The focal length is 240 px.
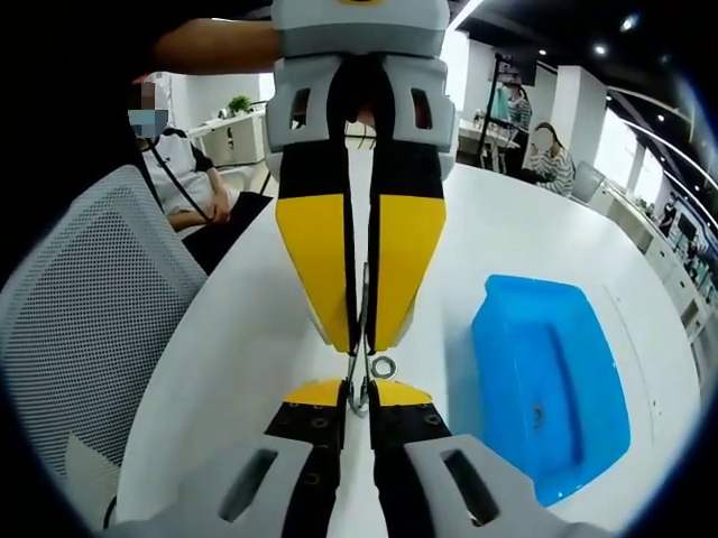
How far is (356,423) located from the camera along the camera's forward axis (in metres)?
0.131

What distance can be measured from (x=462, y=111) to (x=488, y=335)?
4.307 metres

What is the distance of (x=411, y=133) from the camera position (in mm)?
71

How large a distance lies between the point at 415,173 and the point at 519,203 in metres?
0.500

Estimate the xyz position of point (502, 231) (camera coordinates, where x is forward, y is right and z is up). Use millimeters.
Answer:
(318, 220, 66)

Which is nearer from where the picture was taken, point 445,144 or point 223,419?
point 445,144

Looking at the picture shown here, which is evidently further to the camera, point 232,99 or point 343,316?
point 232,99

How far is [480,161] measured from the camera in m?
1.819

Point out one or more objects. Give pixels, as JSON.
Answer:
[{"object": "tweezers", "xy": [361, 325]}]

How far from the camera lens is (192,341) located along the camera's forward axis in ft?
0.528

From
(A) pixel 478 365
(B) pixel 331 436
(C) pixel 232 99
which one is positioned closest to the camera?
(B) pixel 331 436

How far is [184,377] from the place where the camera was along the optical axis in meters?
0.136

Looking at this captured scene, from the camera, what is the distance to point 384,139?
2.85 inches

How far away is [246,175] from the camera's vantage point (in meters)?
0.879

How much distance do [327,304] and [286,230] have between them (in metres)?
0.024

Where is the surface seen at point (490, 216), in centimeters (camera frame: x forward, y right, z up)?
(35.0, 22.0, 9.7)

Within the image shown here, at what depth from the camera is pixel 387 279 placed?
0.214ft

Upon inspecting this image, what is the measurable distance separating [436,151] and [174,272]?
0.820 feet
